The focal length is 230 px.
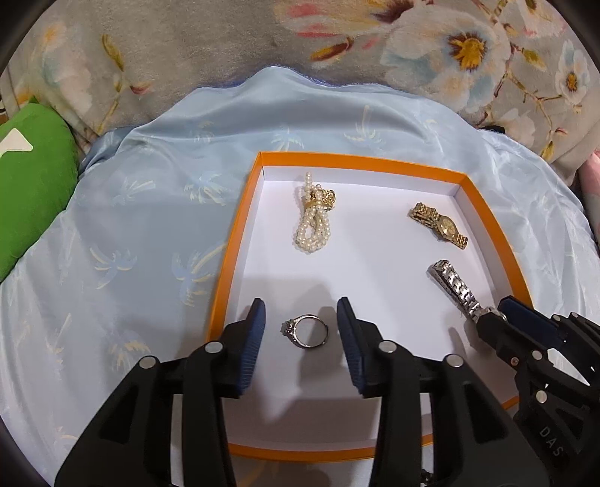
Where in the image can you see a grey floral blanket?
[225, 45]

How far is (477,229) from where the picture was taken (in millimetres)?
165

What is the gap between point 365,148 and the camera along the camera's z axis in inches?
8.20

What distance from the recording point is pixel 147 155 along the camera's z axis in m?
0.213

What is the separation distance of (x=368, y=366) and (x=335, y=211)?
132 millimetres

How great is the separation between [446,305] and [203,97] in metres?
0.313

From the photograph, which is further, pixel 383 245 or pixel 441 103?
pixel 441 103

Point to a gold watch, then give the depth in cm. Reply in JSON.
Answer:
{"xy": [439, 225], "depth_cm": 16.7}

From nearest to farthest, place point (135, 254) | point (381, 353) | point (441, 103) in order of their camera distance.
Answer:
point (381, 353) < point (135, 254) < point (441, 103)

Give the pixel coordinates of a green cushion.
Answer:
[30, 187]

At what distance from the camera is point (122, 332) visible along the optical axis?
11.1 centimetres

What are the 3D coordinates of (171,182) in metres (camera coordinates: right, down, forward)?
(-0.127, -0.060, 0.197)

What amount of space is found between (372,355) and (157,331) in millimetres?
124

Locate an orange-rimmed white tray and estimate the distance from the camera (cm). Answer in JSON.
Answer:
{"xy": [240, 240], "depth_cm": 14.2}

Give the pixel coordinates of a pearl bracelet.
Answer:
[313, 221]

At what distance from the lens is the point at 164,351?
0.360 feet

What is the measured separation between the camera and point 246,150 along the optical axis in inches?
8.49

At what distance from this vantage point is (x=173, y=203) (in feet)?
0.608

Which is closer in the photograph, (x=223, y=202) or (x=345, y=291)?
(x=345, y=291)

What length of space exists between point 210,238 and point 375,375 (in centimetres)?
14.4

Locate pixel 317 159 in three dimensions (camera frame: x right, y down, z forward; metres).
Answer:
(0.014, -0.071, 0.186)

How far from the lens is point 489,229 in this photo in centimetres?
15.1

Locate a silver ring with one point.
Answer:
[306, 332]
